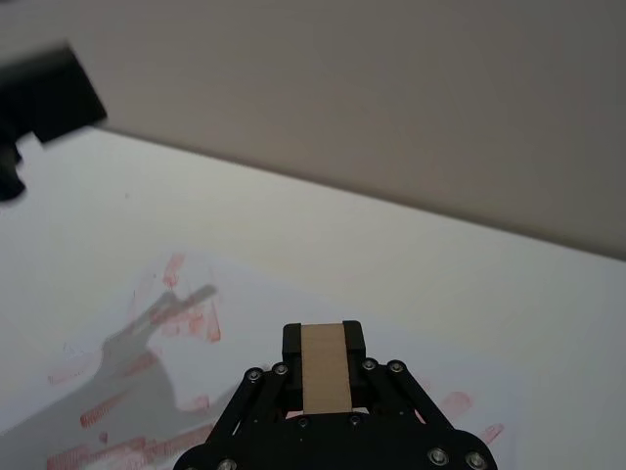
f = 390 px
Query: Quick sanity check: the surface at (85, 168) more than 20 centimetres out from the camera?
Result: yes
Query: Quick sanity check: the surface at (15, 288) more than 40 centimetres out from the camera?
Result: no
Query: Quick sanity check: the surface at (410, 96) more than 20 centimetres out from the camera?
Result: yes
